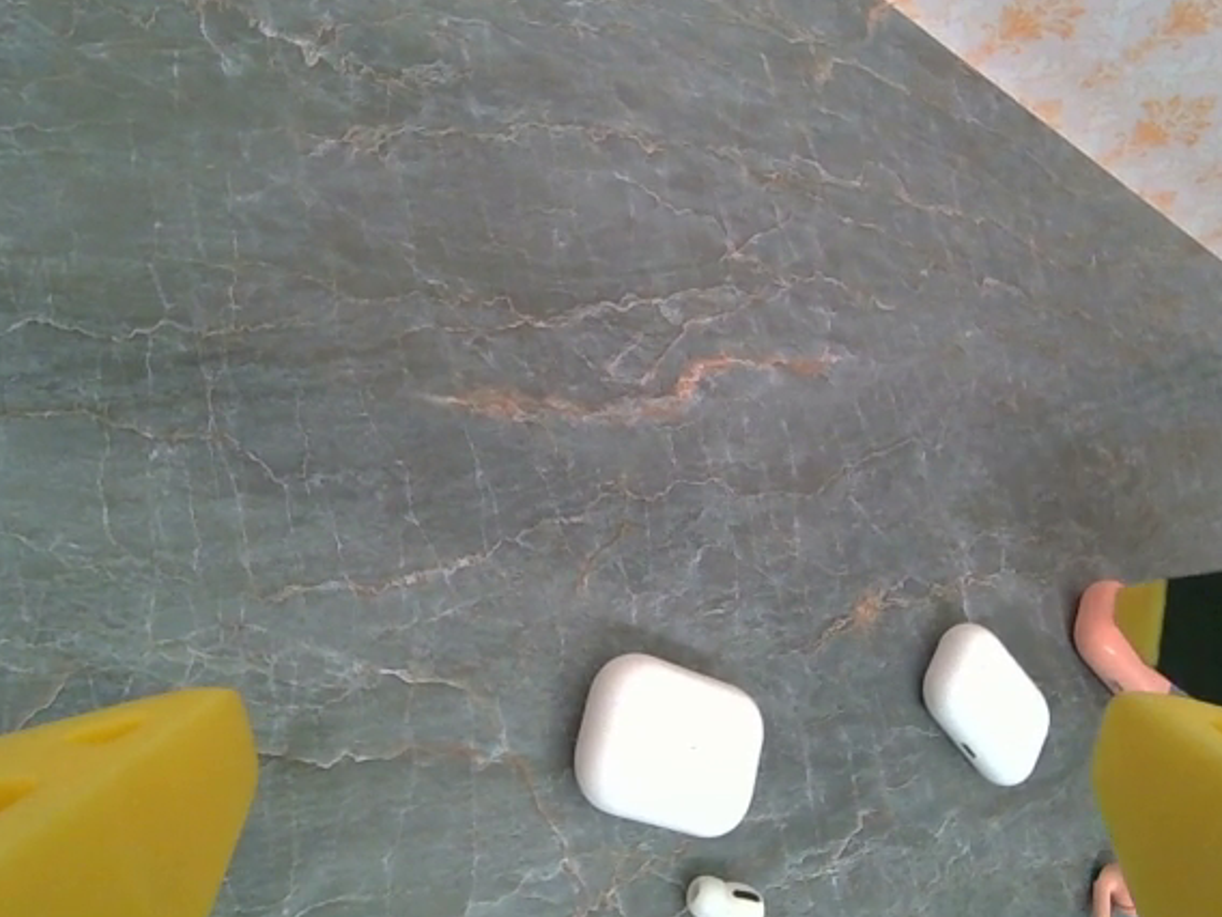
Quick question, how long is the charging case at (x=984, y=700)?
Roughly 6.0 centimetres
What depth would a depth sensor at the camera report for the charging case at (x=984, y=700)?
Roughly 32.2 centimetres
